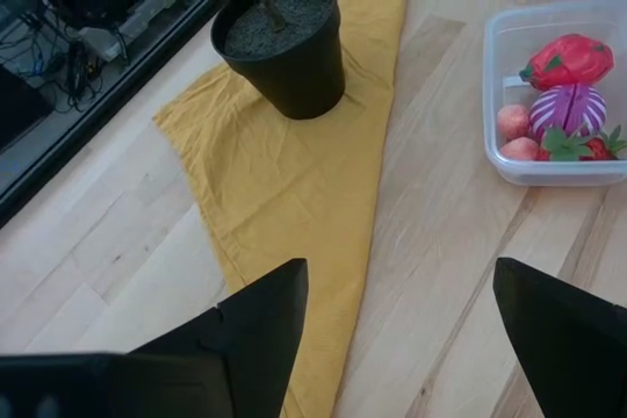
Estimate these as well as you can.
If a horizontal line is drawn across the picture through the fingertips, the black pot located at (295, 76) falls above it.
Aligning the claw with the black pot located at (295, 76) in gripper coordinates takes 77 mm to the left and 56 mm up.
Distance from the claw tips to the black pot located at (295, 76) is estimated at 274 mm.
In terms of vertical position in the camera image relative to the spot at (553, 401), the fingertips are further up.
